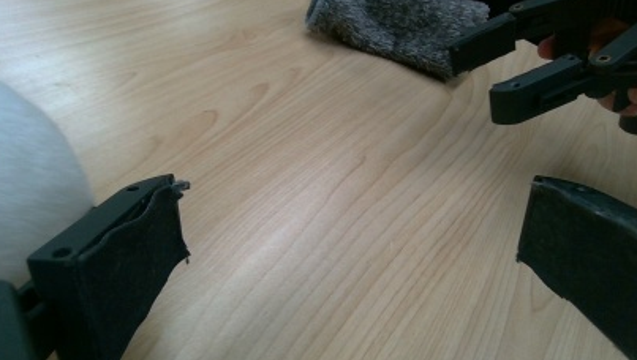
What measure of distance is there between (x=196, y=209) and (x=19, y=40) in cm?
18.7

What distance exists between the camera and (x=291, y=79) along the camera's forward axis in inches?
10.62

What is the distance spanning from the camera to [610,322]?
0.069 metres

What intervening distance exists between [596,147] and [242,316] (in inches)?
12.92

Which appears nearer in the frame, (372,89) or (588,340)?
(588,340)

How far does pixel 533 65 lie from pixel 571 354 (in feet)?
1.033

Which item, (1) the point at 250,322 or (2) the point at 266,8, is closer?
(1) the point at 250,322

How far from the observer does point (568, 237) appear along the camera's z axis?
0.252ft

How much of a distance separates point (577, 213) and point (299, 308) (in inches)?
4.71

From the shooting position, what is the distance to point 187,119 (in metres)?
0.220

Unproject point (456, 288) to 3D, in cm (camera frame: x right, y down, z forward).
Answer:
(7.4, 5.8, 18.4)

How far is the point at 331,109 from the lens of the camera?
25.6 cm

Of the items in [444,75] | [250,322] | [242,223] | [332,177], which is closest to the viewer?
[250,322]

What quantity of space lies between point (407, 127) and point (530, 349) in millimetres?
160

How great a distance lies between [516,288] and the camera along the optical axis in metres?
0.192

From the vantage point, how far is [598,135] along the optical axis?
31.6cm

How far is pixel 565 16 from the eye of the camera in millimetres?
200

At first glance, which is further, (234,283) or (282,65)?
(282,65)

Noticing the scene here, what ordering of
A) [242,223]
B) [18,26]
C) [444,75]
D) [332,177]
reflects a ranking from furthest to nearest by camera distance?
[444,75]
[18,26]
[332,177]
[242,223]

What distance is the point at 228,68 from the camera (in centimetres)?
26.2

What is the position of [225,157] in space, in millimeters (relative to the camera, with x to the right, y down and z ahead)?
(-56, -14, 206)

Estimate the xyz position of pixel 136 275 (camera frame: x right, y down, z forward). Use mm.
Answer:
(-39, 20, 72)

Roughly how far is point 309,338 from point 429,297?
6.7 centimetres
